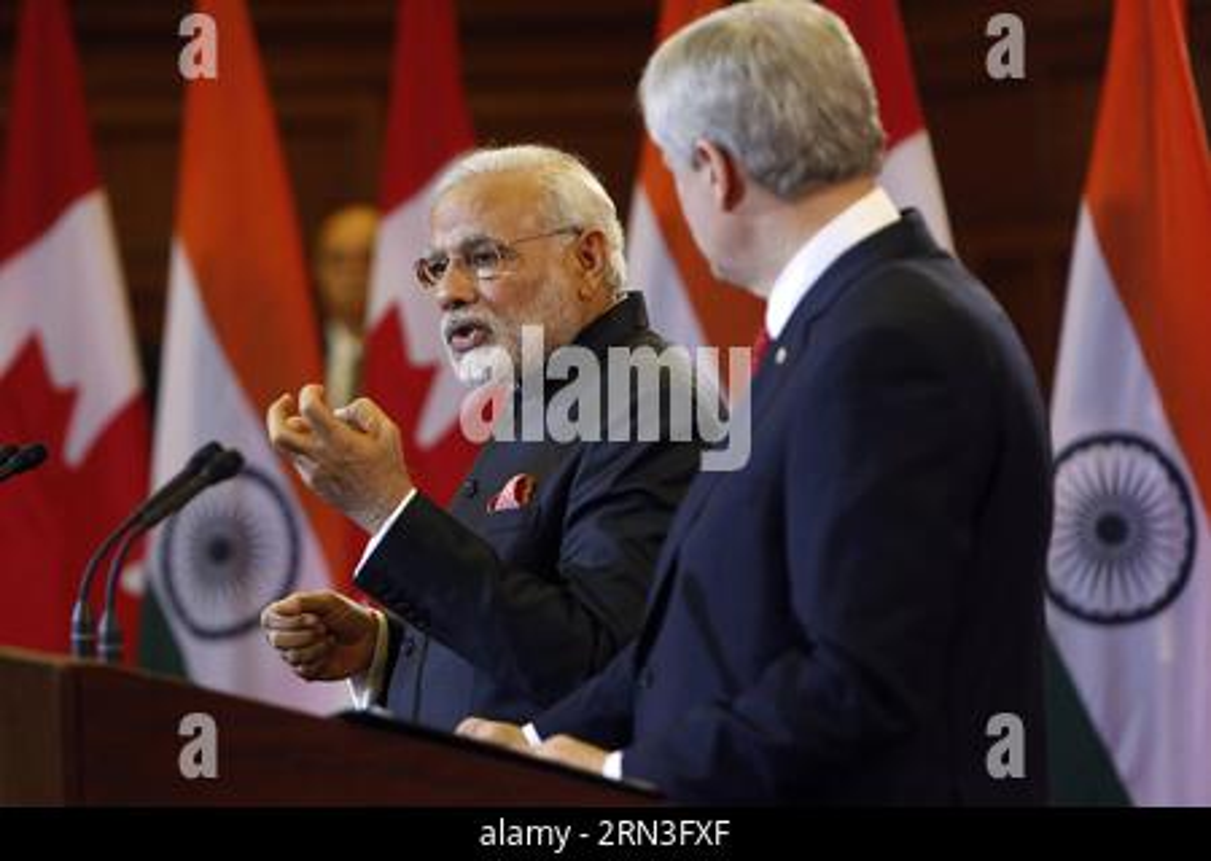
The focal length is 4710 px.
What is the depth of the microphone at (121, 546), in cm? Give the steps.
Opposite edges: (209, 442), (78, 657)
Actual size across the line of sight ≈ 27.4 cm
Size in pixels = √((209 - 78)² + (657 - 442)²) = 252 px
Distance from the camera = focal length × actual size / size in pixels = 4710 × 27.4 / 252 = 512.1 cm
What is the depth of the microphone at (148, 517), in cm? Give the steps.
Opposite edges: (233, 447), (96, 657)
Actual size across the line of sight ≈ 27.3 cm
Size in pixels = √((233 - 96)² + (657 - 447)²) = 251 px
Distance from the camera = focal length × actual size / size in pixels = 4710 × 27.3 / 251 = 512.3 cm
